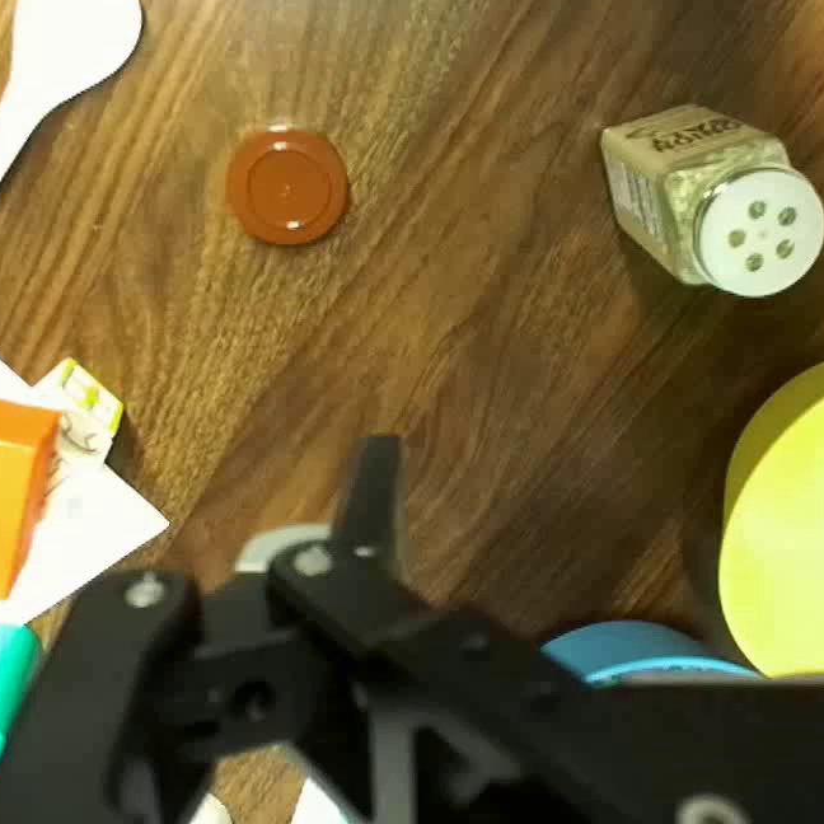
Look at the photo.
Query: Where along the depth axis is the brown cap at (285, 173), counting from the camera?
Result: I'd estimate 34.7 centimetres.
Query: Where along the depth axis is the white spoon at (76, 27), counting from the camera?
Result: I'd estimate 31.8 centimetres.
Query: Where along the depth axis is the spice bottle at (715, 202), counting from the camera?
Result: I'd estimate 27.8 centimetres.
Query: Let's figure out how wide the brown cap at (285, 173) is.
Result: Approximately 4.5 centimetres.
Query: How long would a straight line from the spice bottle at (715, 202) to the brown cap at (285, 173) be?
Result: They're about 16.0 centimetres apart.
